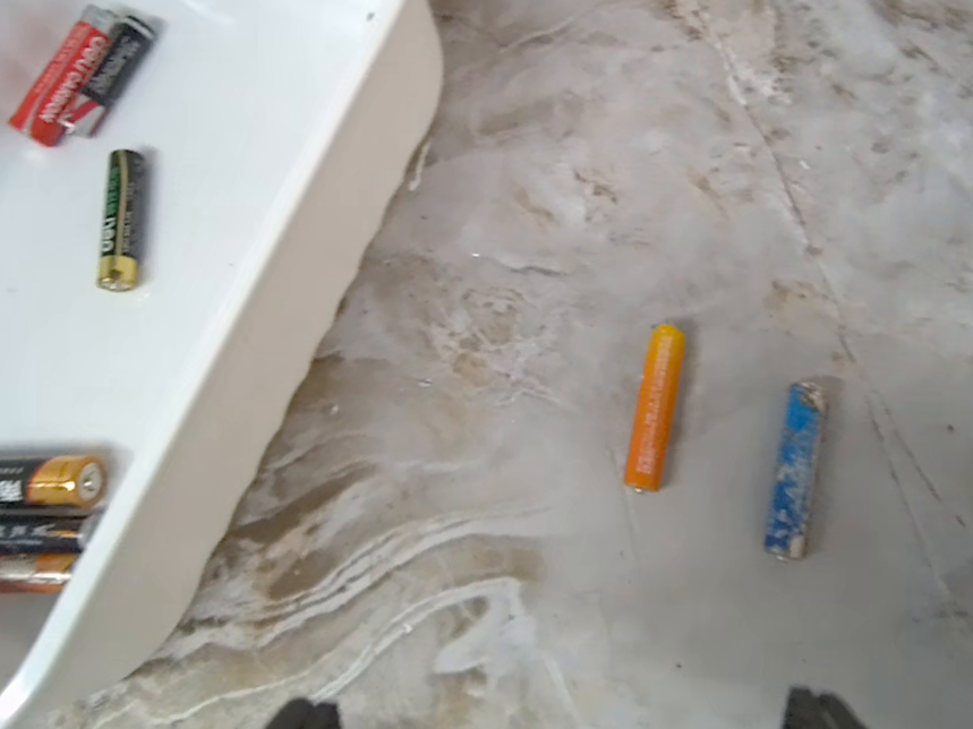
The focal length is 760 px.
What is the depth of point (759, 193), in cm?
23.0
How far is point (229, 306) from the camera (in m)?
0.169
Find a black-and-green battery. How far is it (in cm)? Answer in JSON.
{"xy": [130, 166], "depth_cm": 25.2}
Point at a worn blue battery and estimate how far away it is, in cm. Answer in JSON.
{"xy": [802, 411], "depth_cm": 20.2}
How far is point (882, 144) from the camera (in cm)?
22.9
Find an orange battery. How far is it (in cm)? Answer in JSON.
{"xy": [666, 345], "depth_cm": 21.2}
